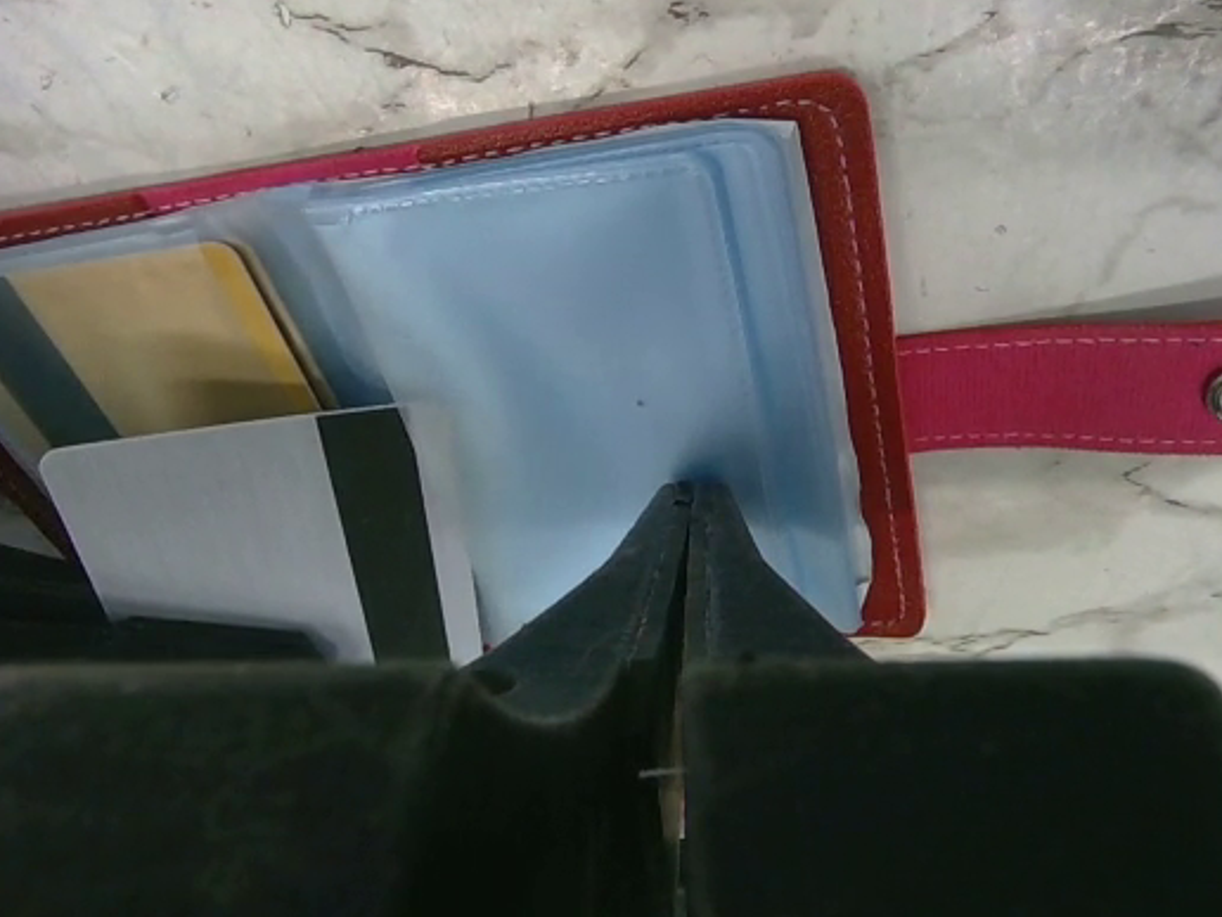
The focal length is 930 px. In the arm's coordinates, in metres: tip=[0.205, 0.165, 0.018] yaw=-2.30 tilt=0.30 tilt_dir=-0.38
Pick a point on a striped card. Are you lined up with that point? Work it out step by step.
Striped card: pixel (316, 520)
Where the gripper would land: (702, 472)
Offset right in the image ≈ -0.056 m
Offset up in the image ≈ 0.005 m (measured in the arm's xy plane; from this camera angle, the point appears below the landing spot)
Image right, in the arm's axes = (cos(yaw), sin(yaw)) = (cos(-2.30), sin(-2.30)) = (-0.666, -0.746)
Image up, in the arm's axes = (-sin(yaw), cos(yaw)) = (0.746, -0.666)
Move = offset right × image right + offset up × image up = -0.056 × (-0.666, -0.746) + 0.005 × (0.746, -0.666) = (0.041, 0.038) m
Goal = tip + move = (0.205, 0.165) + (0.041, 0.038) = (0.246, 0.203) m
Length of the move = √(0.041² + 0.038²) = 0.056 m
Lined up (within 0.02 m)? 0.056 ≥ 0.02, so no
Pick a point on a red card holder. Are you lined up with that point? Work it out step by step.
Red card holder: pixel (1081, 387)
Where the gripper would land: (702, 472)
Offset right in the image ≈ 0.057 m
Offset up in the image ≈ 0.023 m
Image right, in the arm's axes = (cos(yaw), sin(yaw)) = (cos(-2.30), sin(-2.30)) = (-0.666, -0.746)
Image up, in the arm's axes = (-sin(yaw), cos(yaw)) = (0.746, -0.666)
Move = offset right × image right + offset up × image up = 0.057 × (-0.666, -0.746) + 0.023 × (0.746, -0.666) = (-0.021, -0.058) m
Goal = tip + move = (0.205, 0.165) + (-0.021, -0.058) = (0.184, 0.107) m
Length of the move = √((-0.021)² + (-0.058)²) = 0.062 m
Lined up (within 0.02 m)? 0.062 ≥ 0.02, so no
